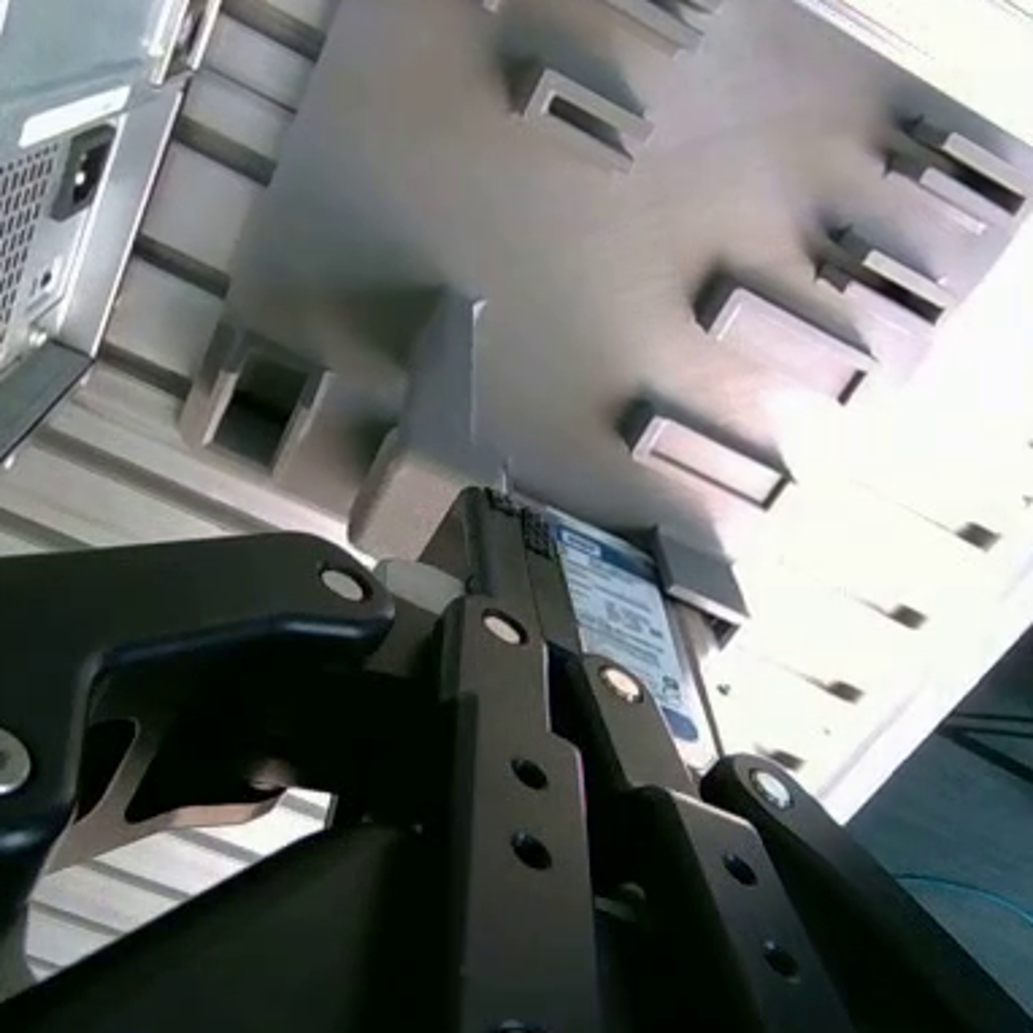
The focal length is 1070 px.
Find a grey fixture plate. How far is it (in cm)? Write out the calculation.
Location: (420, 182)
Opposite edges: (251, 231), (985, 271)
Apparent span = √((985 - 251)² + (271 - 231)²) = 735 px
Physical span ≈ 23.6 cm
Depth = focal length · physical span / apparent span = 1070 · 23.6 / 735 = 34.4 cm
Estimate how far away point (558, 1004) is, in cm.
7.1
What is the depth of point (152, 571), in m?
0.103
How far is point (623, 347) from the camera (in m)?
0.357
